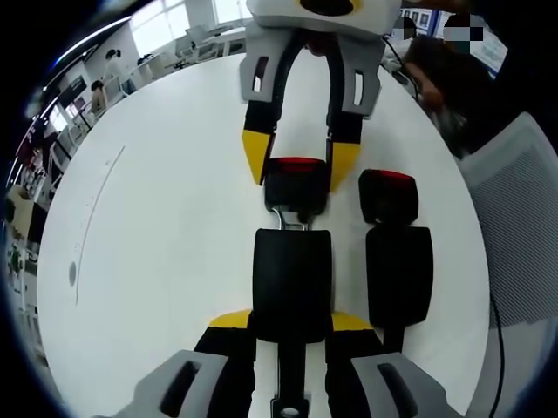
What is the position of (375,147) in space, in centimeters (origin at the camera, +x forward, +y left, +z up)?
(18.7, -10.4, 8.8)

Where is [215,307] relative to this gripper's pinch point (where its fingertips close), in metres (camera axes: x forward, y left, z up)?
(0.012, 0.060, -0.009)

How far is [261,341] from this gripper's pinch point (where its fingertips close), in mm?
38

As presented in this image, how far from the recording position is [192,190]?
170mm

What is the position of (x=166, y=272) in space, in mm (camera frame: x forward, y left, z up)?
(138, 110, -45)

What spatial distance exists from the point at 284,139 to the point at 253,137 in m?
0.074

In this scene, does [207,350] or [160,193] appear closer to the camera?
[207,350]

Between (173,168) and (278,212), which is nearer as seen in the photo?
(278,212)

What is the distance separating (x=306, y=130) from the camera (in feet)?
0.650

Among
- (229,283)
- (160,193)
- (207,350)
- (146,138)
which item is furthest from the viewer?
(146,138)

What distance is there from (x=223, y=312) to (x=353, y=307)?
101 mm

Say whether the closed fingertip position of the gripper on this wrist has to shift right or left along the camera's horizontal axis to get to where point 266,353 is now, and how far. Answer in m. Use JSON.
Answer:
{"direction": "left", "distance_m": 0.019}

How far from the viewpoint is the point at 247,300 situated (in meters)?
0.130

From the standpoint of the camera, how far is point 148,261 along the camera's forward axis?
142mm

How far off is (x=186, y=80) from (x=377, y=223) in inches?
20.46

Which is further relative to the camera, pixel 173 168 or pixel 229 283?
pixel 173 168

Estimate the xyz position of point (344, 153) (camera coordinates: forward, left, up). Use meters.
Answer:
(0.130, -0.044, 0.053)

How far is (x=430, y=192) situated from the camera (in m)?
0.164

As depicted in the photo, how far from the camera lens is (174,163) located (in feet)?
0.613

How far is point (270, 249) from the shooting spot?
114 millimetres

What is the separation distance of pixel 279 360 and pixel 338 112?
174 mm

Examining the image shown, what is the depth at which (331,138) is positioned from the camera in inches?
4.93

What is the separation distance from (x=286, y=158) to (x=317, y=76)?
0.263 m

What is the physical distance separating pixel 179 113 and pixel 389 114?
1.127 feet

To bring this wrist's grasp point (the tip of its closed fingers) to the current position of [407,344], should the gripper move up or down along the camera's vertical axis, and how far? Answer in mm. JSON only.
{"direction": "down", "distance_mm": 47}

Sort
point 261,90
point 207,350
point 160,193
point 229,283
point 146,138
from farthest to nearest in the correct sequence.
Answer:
point 146,138 > point 160,193 > point 229,283 > point 261,90 > point 207,350

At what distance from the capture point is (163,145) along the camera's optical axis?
0.203m
